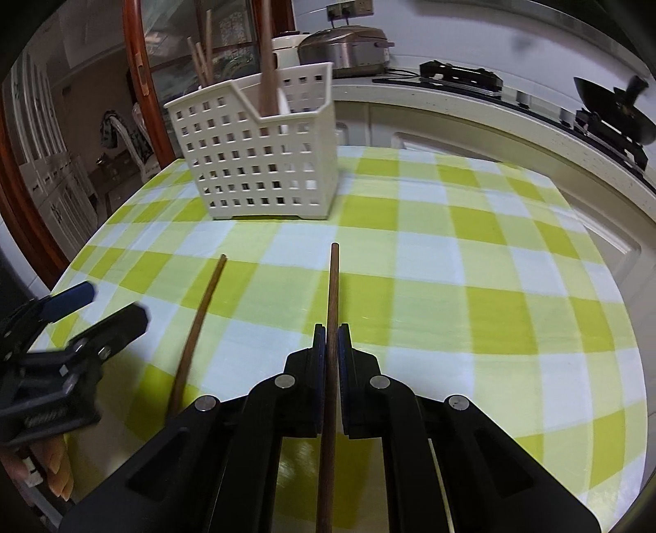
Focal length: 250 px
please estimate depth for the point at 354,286 0.187 m
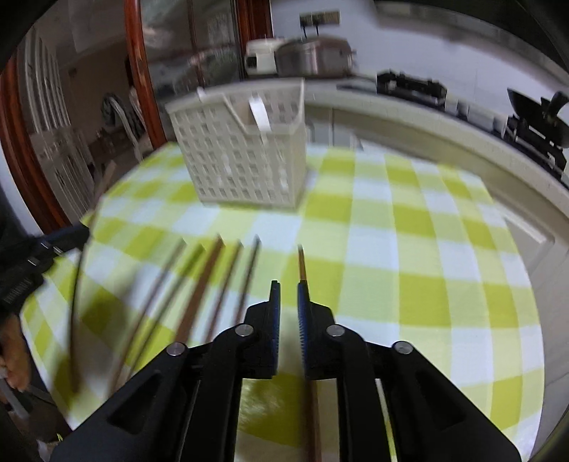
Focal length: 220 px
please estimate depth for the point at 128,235 0.271 m
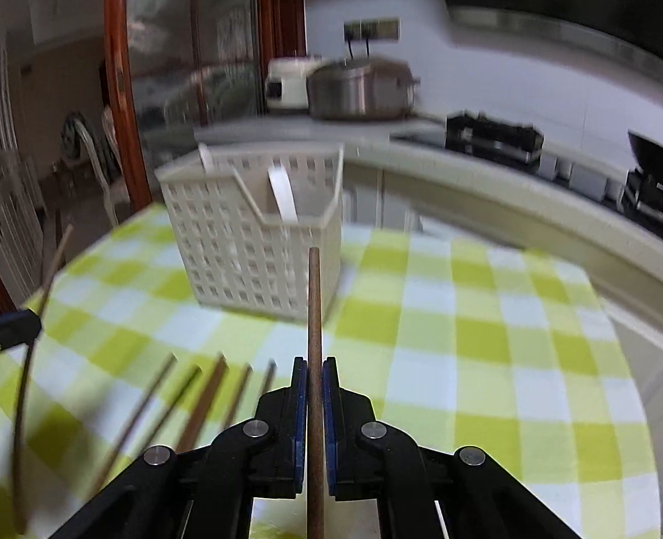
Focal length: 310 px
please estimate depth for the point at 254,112 1.357 m
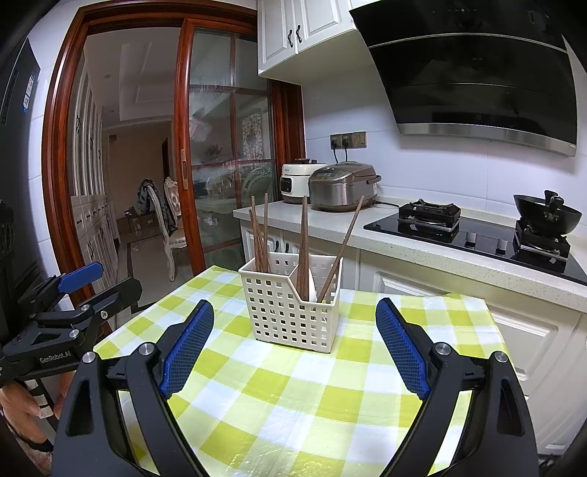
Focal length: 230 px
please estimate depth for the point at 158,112 3.424 m
